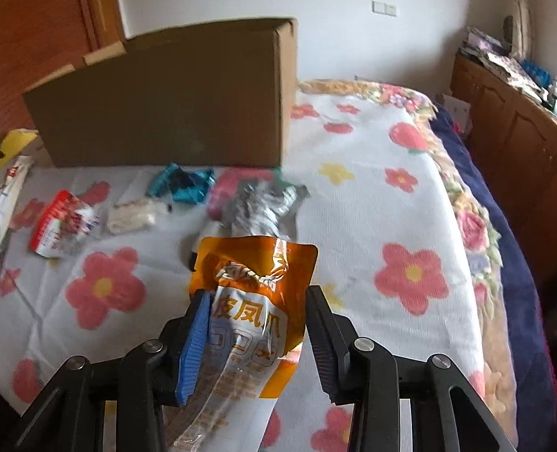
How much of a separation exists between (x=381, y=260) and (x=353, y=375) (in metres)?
0.12

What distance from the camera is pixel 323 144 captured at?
272 mm

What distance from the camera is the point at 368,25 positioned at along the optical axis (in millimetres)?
1379

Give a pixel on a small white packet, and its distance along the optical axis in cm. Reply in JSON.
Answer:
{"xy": [131, 215], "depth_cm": 18.6}

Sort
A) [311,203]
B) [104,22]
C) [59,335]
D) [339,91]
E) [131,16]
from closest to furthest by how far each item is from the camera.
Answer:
[59,335] < [311,203] < [339,91] < [104,22] < [131,16]

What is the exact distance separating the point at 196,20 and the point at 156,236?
2040 mm

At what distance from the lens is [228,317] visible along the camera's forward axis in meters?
0.10

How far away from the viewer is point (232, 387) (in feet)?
0.29

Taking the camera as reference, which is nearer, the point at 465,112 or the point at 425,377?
the point at 425,377

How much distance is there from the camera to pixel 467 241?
1.682 ft

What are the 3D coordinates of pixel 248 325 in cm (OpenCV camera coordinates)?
(-1.2, 4.0, 10.3)

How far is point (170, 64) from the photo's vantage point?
16.8 centimetres

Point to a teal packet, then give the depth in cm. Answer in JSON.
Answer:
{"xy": [181, 184], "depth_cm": 20.9}

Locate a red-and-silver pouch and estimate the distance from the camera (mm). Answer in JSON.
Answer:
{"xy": [64, 226], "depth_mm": 182}

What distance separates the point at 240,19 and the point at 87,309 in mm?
411

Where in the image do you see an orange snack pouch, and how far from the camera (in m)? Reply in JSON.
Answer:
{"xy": [251, 299], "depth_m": 0.110}

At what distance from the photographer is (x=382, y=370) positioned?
6.3 centimetres

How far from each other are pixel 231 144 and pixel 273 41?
9.9 centimetres

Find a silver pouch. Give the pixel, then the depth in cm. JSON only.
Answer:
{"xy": [260, 208], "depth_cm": 18.1}

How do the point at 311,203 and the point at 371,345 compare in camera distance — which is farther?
the point at 311,203

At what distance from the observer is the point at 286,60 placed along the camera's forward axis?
0.20m

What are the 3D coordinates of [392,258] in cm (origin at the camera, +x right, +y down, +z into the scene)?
(8.0, 2.2, 17.5)
